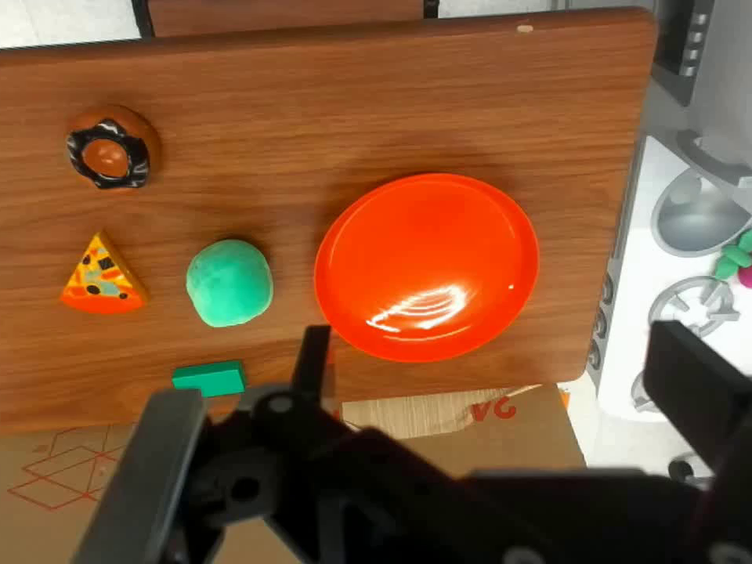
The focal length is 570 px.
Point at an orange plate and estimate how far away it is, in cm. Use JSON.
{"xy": [429, 249], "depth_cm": 46.9}
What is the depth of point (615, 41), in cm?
38.9
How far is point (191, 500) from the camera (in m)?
0.098
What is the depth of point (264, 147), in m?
0.410
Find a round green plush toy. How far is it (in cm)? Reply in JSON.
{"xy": [230, 287], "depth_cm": 41.0}
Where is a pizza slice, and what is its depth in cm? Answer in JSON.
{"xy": [102, 291], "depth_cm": 44.8}
